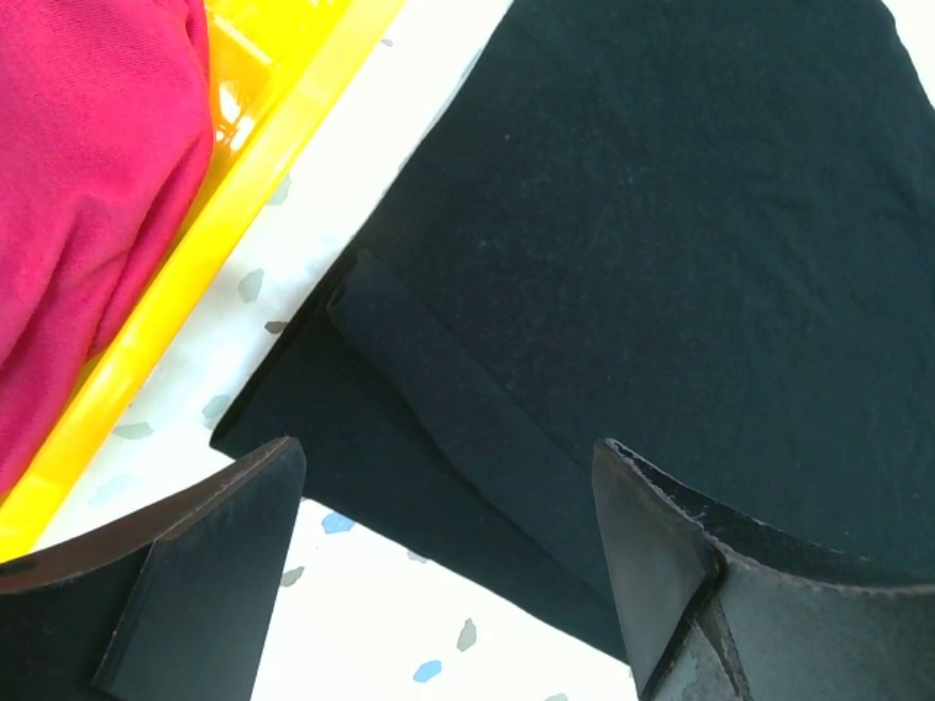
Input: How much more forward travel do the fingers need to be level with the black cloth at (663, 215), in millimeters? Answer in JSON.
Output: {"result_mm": 155}
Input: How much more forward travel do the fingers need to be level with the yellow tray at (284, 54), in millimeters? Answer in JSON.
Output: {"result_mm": 131}
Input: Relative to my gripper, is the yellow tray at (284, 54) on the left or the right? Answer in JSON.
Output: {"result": "left"}
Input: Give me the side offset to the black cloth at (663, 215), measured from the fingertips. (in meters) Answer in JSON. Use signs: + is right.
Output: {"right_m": 0.101}
